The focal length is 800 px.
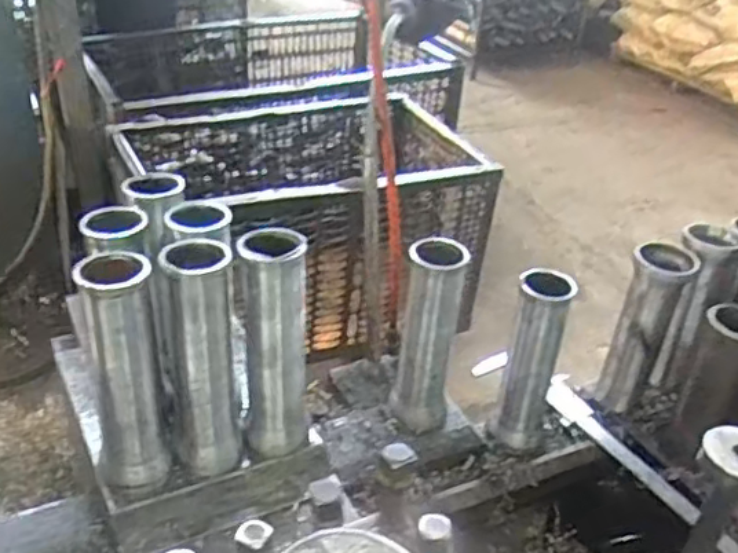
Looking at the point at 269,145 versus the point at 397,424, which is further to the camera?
the point at 269,145

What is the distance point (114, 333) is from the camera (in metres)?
0.558

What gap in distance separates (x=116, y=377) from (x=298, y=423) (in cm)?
16.5

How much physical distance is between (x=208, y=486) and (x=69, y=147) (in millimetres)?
1729

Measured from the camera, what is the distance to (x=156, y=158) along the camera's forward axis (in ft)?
6.874

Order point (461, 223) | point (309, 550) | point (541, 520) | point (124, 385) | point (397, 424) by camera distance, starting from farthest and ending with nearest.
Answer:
point (461, 223) > point (541, 520) > point (397, 424) > point (124, 385) > point (309, 550)

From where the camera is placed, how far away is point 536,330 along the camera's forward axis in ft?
2.451

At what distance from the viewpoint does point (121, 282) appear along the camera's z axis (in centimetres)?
54.1

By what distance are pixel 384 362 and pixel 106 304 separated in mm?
361

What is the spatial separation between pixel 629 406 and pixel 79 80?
1.730m

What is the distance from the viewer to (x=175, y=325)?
57.9 centimetres

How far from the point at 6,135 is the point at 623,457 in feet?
6.156

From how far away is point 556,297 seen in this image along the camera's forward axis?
28.32 inches

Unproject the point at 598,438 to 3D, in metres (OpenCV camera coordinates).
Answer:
(0.235, 0.166, 0.827)

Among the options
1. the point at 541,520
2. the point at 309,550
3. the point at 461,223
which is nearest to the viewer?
the point at 309,550

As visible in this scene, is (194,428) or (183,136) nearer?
(194,428)

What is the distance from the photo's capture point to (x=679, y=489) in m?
0.767

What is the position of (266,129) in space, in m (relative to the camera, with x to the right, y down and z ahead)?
(-0.288, -0.411, 2.220)

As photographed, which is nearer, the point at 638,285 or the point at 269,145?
the point at 638,285

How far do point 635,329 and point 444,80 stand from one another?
171.3 centimetres

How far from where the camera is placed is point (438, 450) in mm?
771

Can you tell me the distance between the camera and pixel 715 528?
2.090 ft

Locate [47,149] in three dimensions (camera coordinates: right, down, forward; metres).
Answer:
(-0.886, -0.351, 2.155)
